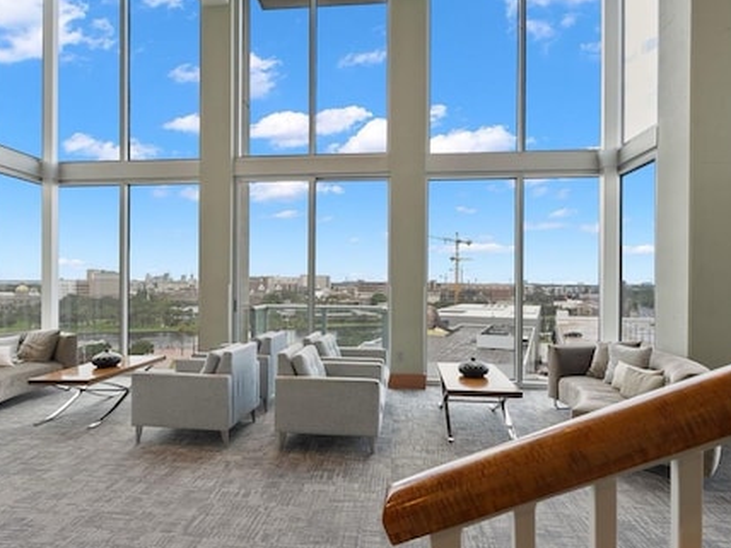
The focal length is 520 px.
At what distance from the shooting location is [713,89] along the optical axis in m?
4.54

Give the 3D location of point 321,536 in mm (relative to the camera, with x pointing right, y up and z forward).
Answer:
(-230, -1371, 2622)

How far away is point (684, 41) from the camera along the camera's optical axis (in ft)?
15.4

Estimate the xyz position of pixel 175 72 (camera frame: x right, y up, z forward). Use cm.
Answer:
(-267, 280, 723)

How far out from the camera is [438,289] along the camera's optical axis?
6.75m

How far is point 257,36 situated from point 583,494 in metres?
6.74

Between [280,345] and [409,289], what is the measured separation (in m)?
1.84

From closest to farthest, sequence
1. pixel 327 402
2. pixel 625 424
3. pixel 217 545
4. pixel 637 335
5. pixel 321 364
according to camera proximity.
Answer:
pixel 625 424 → pixel 217 545 → pixel 327 402 → pixel 321 364 → pixel 637 335

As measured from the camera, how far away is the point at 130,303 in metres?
7.18

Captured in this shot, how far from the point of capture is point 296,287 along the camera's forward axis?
699 centimetres

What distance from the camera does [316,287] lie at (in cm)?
693

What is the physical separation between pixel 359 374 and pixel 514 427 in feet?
4.95

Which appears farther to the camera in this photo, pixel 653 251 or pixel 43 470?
pixel 653 251

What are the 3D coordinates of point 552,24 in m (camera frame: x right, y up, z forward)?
(2.35, 3.14, 6.78)

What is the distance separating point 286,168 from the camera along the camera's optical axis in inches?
273

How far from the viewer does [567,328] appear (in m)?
6.65

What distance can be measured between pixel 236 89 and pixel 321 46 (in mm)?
1294

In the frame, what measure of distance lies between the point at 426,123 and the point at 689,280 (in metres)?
3.53

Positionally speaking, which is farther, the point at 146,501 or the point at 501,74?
the point at 501,74

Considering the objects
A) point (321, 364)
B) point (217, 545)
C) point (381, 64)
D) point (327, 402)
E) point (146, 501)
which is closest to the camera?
point (217, 545)

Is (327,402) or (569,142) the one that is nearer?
(327,402)

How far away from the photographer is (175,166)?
23.2 ft

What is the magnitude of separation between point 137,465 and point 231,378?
0.93 meters
